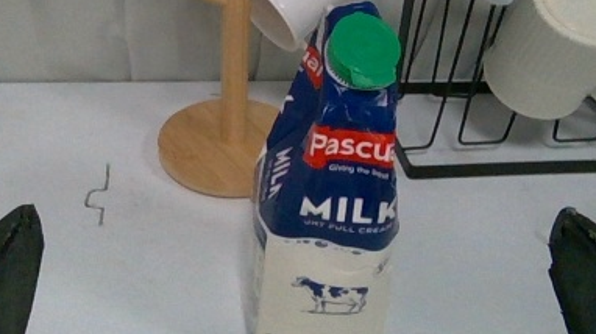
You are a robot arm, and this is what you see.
For alignment with the milk, would you move the gripper left or right? Reply in plain English.

To bring the tool in line with the milk, nudge it right.

Along the approach axis only, how far from the fingertips to the milk? Reply in plain English.

The fingertips would come level with the milk after a forward move of 13.5 centimeters.

